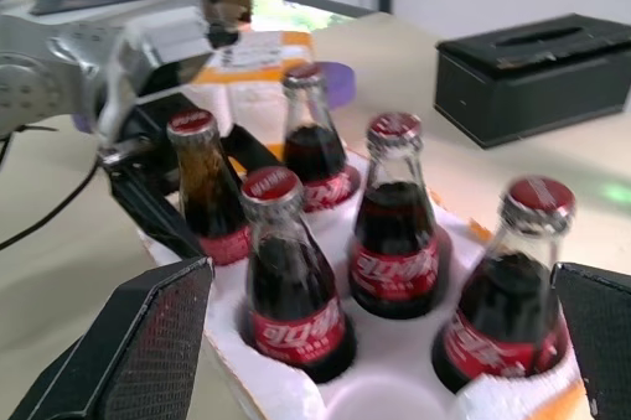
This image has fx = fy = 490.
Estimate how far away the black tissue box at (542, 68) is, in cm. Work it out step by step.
Real size ≈ 12.2 cm
Edge pixels: (533, 23), (555, 128)
Size in the image = √((555 - 533)² + (128 - 23)²) = 107 px
Depth = focal length · real size / size in the image = 490 · 12.2 / 107 = 55.9 cm
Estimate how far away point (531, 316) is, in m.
0.215
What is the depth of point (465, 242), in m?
0.295
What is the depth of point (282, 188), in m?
0.217
